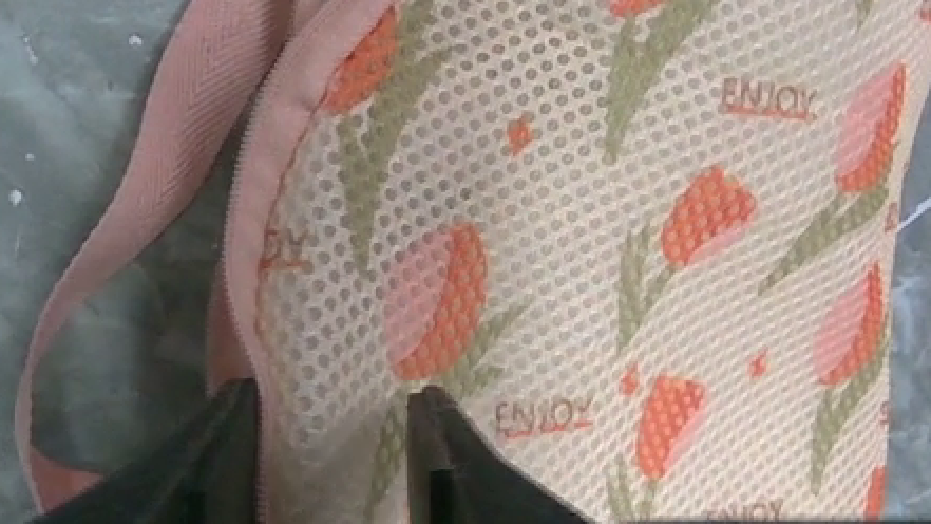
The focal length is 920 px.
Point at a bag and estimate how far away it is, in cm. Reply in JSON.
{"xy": [573, 5], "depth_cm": 14.5}
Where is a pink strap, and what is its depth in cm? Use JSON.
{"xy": [231, 32], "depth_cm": 16.7}
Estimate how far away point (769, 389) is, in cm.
18.1
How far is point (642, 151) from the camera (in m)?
0.154
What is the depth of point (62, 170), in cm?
16.5
